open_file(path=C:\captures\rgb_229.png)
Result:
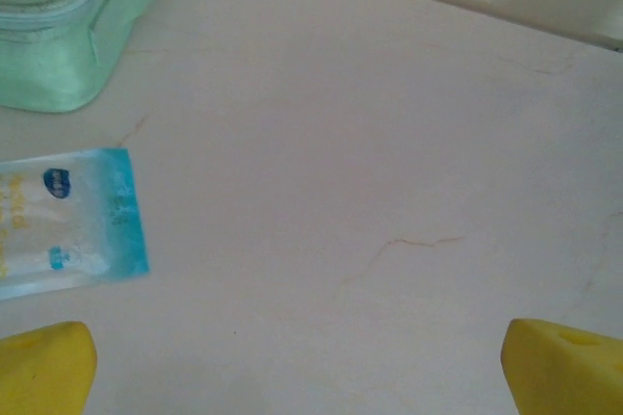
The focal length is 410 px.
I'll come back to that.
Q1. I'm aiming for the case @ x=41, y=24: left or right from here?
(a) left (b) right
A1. a

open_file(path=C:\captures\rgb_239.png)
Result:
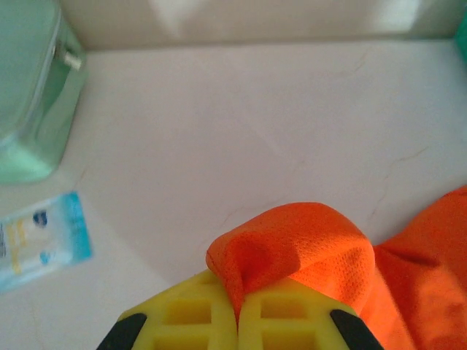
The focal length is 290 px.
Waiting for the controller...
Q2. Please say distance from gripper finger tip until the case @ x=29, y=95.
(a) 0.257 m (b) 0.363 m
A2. b

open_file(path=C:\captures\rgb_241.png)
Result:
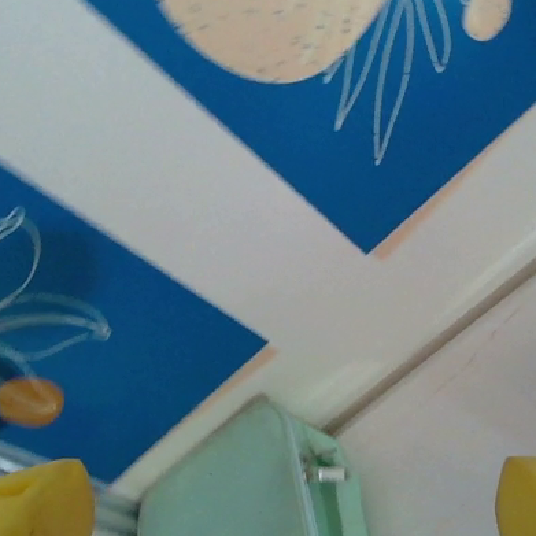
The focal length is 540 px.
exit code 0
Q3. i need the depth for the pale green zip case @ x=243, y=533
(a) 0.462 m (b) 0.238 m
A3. a

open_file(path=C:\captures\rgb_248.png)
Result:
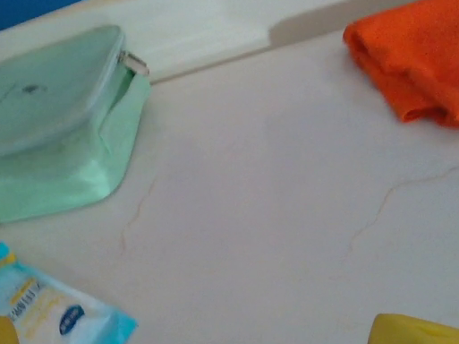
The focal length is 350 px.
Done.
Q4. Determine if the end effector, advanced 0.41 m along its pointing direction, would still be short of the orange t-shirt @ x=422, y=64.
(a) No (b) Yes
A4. a

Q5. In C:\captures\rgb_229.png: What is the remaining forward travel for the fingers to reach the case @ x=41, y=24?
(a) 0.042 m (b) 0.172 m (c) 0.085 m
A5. b

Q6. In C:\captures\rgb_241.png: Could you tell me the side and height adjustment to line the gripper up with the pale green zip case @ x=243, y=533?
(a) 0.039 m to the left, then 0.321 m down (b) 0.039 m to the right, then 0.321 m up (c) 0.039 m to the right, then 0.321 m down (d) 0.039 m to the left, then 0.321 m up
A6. a

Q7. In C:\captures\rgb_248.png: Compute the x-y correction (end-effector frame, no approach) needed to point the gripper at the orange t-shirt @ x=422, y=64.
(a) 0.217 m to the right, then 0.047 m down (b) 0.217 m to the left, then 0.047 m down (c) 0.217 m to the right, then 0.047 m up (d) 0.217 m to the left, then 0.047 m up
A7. c

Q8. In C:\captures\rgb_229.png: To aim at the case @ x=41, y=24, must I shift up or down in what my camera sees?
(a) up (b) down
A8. a

